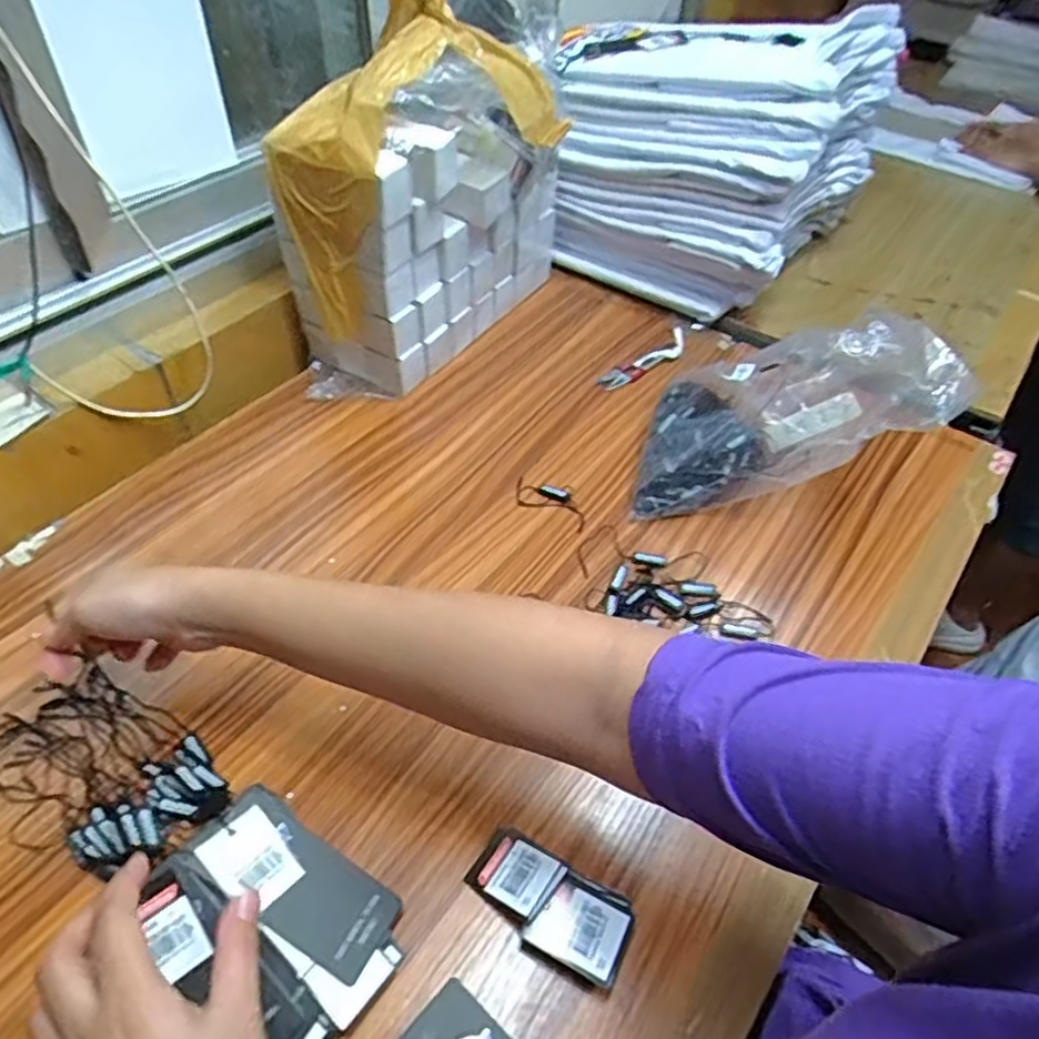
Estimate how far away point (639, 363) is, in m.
0.77
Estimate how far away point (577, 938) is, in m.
0.40
